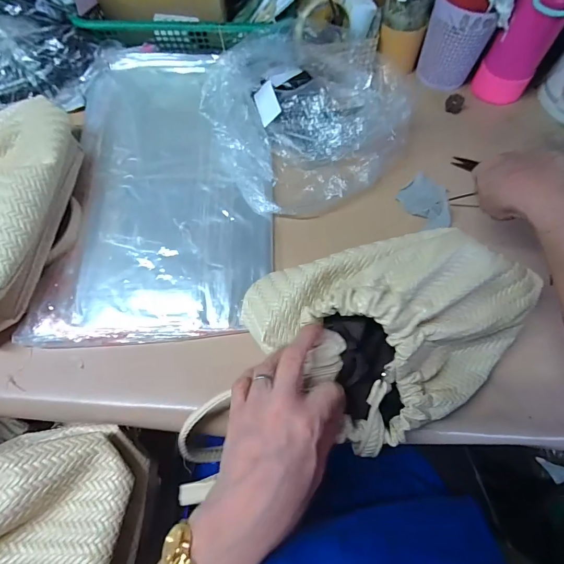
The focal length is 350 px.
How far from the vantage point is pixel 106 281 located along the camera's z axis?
16.47 inches

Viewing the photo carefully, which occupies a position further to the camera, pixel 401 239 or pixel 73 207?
pixel 73 207

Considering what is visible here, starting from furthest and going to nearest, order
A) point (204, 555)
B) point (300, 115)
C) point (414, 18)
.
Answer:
point (414, 18), point (300, 115), point (204, 555)

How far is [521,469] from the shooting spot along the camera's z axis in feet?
2.365

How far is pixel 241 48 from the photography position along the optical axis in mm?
460

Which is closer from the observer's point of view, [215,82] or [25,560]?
[25,560]

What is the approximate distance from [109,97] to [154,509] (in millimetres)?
580

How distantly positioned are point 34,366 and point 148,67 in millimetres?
479

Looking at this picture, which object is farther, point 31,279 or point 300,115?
point 300,115

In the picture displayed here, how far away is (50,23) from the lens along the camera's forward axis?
535 mm

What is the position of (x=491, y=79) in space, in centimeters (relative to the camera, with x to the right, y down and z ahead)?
(32.6, -31.6, 55.2)

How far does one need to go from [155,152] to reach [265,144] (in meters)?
0.159

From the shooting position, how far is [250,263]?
0.443 m

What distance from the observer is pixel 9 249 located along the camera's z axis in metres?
0.363

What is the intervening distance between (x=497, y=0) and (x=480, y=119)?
0.530ft

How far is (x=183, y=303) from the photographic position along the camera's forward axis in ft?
1.343

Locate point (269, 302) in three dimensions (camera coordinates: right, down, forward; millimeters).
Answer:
(-14, 22, 376)

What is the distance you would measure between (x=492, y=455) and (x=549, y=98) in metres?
0.691

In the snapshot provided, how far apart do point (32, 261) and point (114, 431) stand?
8.45 inches

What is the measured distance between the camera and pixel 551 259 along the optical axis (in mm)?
316

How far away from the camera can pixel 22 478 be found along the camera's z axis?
324 millimetres

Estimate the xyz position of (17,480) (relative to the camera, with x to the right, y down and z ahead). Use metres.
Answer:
(-0.241, 0.181, 0.323)

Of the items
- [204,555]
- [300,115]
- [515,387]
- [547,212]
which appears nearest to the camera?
[204,555]
